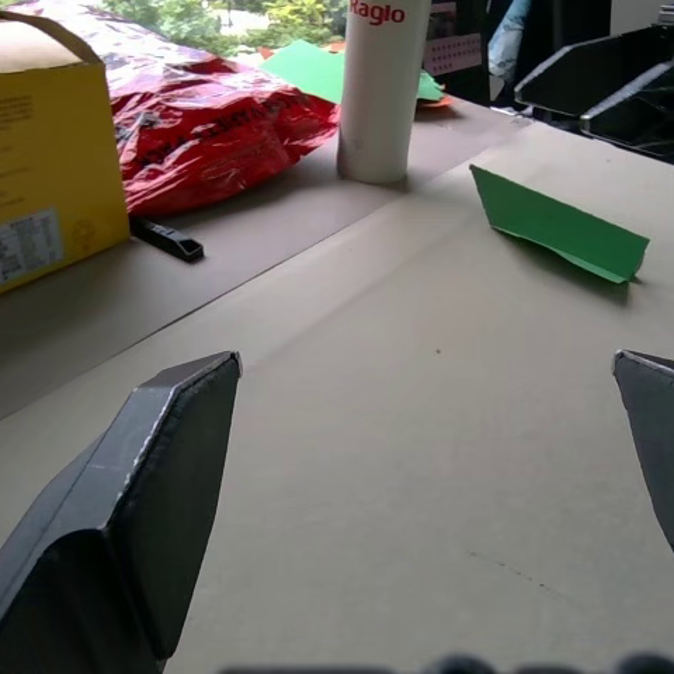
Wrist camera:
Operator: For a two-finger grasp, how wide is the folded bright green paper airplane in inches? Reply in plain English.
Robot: Maybe 1.2 in.
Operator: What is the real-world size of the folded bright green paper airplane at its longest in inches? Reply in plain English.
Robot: It measures roughly 4.7 in.
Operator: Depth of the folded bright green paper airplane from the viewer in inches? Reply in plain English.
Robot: Depth: 14.7 in.
